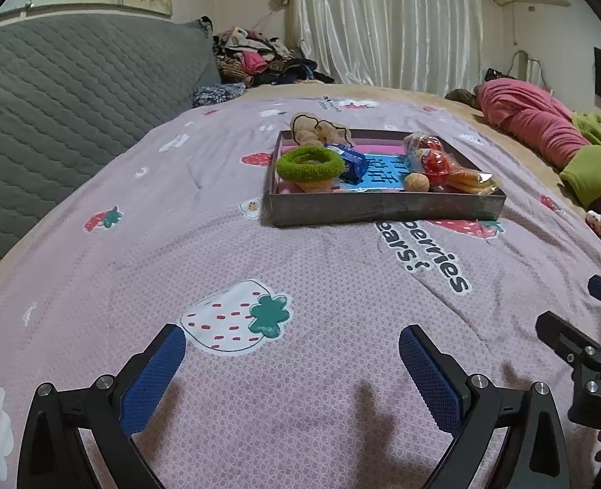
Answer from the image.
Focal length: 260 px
Q: What's the z-distance of the wrapped yellow snack at (471, 179) from the camera?
Options: 185 mm | 265 mm
A: 265 mm
Q: What's the z-distance of the small brown ball at (417, 182) from the camera?
Options: 276 mm | 147 mm
A: 276 mm
Q: What's the z-distance of the blue packet at (350, 160) from the camera?
Options: 611 mm | 1182 mm | 163 mm | 316 mm
A: 316 mm
Q: What's the z-distance of the beige plush at (317, 127) from the camera?
Options: 801 mm | 378 mm
A: 378 mm
Q: What's the z-distance of the surface at (415, 121) from the camera?
Options: 537 mm | 836 mm
A: 537 mm
Q: What's the z-distance of the shallow dark tray at (381, 212) from the camera?
Options: 550 mm | 262 mm | 1158 mm
A: 262 mm
Q: What's the camera depth reading for the surface at (335, 81)?
Options: 2027 mm | 3840 mm
A: 2027 mm
